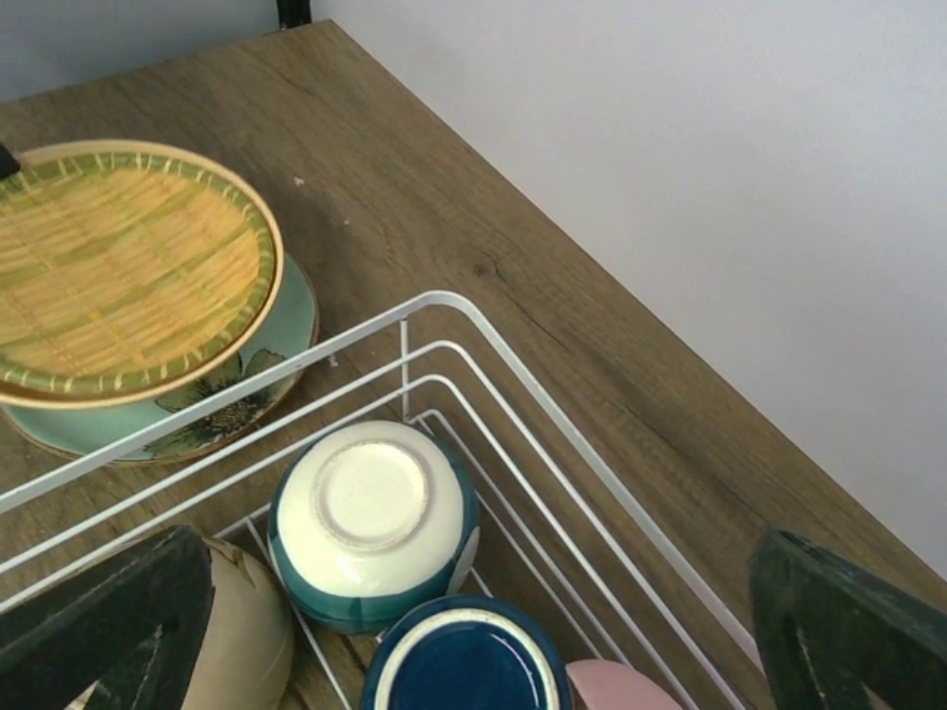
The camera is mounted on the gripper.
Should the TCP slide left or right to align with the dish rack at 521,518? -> Right
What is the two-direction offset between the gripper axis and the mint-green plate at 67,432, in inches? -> Left by 9.7 inches; down by 4.5 inches
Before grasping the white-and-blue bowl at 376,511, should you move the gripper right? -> No
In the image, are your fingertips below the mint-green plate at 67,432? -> Yes
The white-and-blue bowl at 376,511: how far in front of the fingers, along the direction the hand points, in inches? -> 5.9 inches
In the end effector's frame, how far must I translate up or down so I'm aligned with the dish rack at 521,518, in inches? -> Down by 7.1 inches
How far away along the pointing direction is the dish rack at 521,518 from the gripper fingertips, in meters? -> 0.219 meters
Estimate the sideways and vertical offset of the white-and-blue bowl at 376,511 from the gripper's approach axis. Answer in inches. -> Left by 1.9 inches; down by 4.5 inches
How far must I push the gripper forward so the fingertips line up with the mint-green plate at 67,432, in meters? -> 0.215 meters
